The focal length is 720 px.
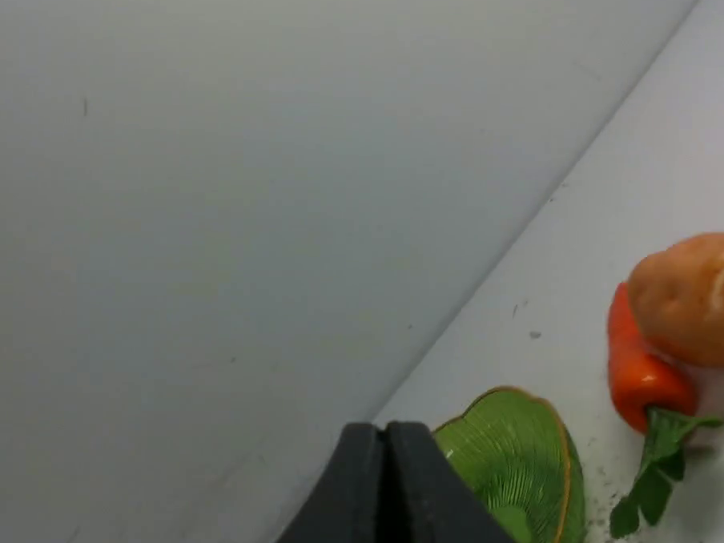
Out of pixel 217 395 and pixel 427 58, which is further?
pixel 217 395

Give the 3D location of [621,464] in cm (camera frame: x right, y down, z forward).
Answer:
(14.9, 11.1, 41.6)

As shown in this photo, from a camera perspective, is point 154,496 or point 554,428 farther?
point 154,496

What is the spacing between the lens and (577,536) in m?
0.378

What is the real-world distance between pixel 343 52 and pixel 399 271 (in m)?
0.232

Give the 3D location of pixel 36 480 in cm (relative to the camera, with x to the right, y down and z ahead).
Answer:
(-39.1, 25.1, 87.2)

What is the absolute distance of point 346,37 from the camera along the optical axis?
69.9 cm

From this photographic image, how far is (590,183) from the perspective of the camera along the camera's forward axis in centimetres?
66.1

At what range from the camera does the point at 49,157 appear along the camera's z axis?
0.735 metres

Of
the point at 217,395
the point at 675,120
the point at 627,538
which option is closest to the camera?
the point at 627,538

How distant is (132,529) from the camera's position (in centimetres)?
89.4

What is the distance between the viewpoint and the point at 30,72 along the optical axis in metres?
0.708

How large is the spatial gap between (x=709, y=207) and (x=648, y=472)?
0.200 meters

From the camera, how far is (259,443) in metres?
0.855

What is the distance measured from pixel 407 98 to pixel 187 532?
0.586 metres

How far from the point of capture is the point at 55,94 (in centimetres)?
71.5

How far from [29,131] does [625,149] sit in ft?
1.855

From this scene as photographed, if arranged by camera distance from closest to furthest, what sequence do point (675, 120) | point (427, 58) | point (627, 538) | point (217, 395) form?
point (627, 538), point (675, 120), point (427, 58), point (217, 395)

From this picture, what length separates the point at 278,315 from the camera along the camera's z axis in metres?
0.798

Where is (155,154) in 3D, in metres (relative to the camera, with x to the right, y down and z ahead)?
(-0.208, -0.118, 0.736)

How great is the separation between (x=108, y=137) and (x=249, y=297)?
0.217 meters

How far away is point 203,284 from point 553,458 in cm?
45.0

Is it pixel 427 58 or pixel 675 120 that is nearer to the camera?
pixel 675 120
